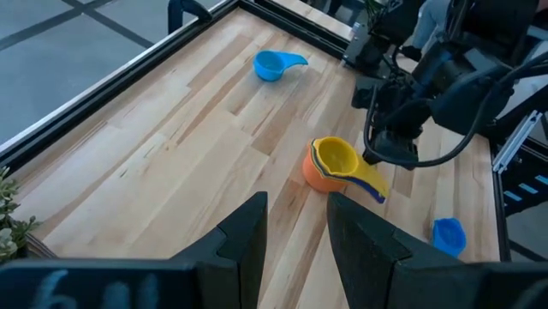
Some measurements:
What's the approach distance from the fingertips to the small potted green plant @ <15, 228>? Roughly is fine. Around 7 centimetres.
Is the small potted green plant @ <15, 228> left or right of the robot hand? Left.
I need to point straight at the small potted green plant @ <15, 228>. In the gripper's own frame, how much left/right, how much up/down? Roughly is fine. Left: 19 centimetres / down: 6 centimetres.
